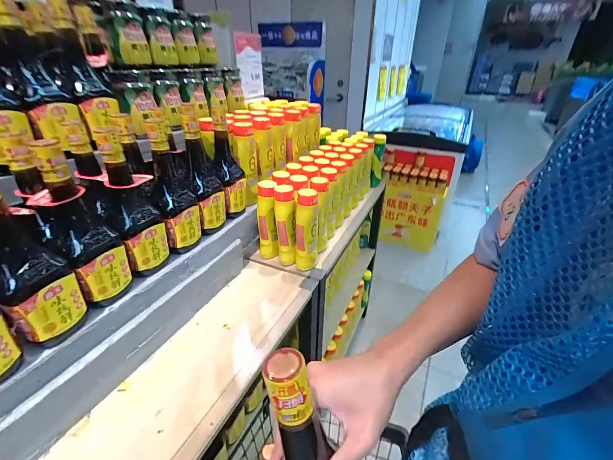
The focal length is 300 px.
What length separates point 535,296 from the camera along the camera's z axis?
255mm

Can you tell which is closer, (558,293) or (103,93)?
(558,293)

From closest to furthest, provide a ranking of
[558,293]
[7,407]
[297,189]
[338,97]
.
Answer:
1. [558,293]
2. [7,407]
3. [297,189]
4. [338,97]

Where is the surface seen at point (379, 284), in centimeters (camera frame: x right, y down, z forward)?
(51.6, 38.2, 212.3)

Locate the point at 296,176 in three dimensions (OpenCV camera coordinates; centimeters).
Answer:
(-2.8, -15.1, 85.2)

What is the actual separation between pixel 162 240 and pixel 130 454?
0.34 m

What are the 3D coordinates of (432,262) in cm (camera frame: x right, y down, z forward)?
(100.3, 26.1, 239.7)

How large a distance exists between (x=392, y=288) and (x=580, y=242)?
199.3cm

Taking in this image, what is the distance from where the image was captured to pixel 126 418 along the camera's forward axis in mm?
490

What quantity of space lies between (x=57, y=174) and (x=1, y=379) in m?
0.28

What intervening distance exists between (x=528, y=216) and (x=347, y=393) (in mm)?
225

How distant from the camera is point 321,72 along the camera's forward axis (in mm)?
2538

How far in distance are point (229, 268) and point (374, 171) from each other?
825 millimetres

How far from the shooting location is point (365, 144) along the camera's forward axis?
1.21 m

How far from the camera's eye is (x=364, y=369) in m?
0.30

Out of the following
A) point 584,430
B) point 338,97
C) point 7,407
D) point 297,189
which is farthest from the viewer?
point 338,97

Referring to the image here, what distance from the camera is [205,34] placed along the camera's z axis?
914mm

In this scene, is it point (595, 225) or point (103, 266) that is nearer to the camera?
point (595, 225)

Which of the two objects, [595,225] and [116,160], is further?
[116,160]

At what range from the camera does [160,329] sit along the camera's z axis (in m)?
0.61

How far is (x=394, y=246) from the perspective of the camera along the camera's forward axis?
8.002ft

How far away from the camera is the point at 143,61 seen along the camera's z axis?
0.76 metres

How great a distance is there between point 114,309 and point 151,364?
0.467 feet
